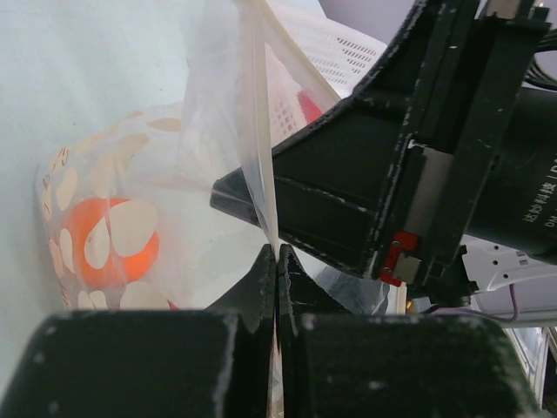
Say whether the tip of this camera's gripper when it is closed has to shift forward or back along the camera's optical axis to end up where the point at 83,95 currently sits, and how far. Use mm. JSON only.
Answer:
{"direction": "forward", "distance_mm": 180}

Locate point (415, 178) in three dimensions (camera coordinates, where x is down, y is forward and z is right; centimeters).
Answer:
(-0.9, 10.7, 4.4)

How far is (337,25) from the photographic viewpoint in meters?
0.509

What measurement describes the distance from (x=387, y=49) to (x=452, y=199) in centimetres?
5.0

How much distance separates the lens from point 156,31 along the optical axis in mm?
413

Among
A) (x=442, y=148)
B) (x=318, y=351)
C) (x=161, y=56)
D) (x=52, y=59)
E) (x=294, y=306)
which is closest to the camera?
(x=318, y=351)

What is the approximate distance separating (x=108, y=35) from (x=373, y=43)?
1.387 ft

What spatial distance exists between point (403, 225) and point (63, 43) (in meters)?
0.371

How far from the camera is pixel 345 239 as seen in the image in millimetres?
127

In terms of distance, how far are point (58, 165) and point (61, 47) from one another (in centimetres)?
12.9

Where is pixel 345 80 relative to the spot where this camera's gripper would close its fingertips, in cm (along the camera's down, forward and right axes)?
(-25.2, 48.9, 13.3)

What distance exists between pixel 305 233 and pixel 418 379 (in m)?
0.104

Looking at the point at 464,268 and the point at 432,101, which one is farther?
the point at 464,268

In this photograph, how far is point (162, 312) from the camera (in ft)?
0.117

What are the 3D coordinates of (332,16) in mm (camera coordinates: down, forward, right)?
(-441, 793, 133)

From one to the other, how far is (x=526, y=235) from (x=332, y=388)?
106 mm

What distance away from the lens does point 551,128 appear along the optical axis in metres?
0.098

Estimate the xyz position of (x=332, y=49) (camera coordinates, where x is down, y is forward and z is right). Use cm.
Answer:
(-25.1, 54.6, 9.0)

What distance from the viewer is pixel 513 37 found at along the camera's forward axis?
90 millimetres

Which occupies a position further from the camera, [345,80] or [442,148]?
[345,80]

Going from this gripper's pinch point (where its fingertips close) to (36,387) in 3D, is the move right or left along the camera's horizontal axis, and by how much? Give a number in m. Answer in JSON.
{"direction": "left", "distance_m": 0.020}

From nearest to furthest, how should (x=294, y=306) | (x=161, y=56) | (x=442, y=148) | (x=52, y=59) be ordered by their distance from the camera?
(x=294, y=306) < (x=442, y=148) < (x=52, y=59) < (x=161, y=56)

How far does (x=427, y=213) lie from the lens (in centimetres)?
10.7

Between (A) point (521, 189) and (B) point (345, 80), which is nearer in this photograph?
(A) point (521, 189)

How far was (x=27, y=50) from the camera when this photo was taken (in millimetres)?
310

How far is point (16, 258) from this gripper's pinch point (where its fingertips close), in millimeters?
223

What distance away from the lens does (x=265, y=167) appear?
0.450ft
